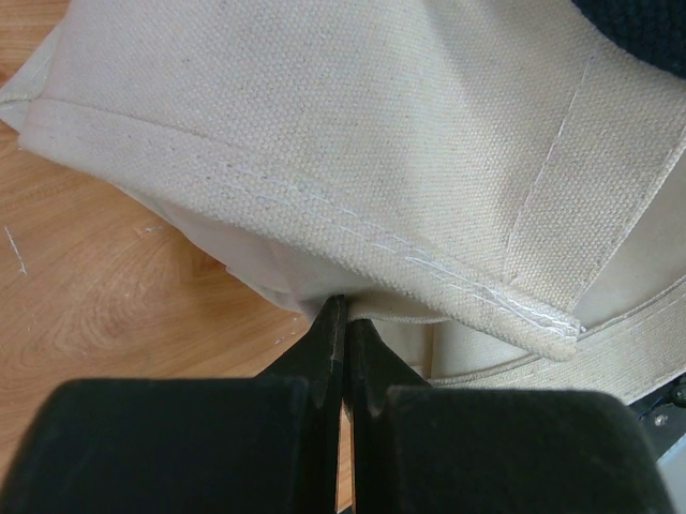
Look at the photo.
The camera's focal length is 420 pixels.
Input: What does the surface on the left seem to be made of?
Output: It seems to be made of wood or a wood-look laminate.
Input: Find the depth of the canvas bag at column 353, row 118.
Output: 83 mm
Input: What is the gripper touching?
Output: The gripper's tips are at the edge of a cream-coloured fabric item.
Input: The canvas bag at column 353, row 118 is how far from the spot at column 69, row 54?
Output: 67 mm
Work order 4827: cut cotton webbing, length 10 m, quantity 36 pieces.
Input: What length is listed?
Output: The listed length is 10 m.
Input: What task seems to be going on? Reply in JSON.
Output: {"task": "grasping or handling a fabric item", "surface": "wood-look"}
